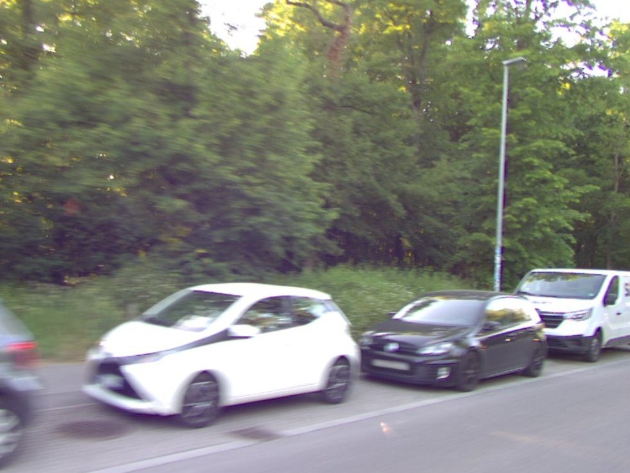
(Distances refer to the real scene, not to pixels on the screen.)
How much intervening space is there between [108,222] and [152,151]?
33.0 ft

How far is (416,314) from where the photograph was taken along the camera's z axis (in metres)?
11.1

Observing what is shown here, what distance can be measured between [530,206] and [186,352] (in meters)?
19.7

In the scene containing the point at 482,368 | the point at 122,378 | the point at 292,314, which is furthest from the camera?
the point at 482,368

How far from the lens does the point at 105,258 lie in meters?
20.3

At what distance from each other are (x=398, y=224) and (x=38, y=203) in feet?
50.8

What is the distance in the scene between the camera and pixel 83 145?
11.0 meters

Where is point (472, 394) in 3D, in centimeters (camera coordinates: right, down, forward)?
(215, 214, 944)

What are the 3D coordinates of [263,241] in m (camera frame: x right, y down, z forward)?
(-1.19, 0.10, 14.50)

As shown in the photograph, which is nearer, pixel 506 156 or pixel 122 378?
pixel 122 378

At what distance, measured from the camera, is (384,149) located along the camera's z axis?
73.0ft

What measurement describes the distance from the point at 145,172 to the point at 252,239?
3.35 m

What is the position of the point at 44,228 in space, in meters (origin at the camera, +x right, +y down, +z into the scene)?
(-8.39, -0.30, 18.80)

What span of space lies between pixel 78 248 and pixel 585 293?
14.1m

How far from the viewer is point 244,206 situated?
43.2 ft

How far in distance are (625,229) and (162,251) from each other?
1178 inches

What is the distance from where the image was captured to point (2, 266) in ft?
59.2

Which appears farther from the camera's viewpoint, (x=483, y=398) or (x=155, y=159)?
(x=155, y=159)

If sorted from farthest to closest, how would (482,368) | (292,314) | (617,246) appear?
(617,246)
(482,368)
(292,314)

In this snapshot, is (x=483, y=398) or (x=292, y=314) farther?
(x=483, y=398)

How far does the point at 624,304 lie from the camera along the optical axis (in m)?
15.9

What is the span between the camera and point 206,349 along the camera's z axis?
667 cm

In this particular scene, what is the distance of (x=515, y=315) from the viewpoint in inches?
450
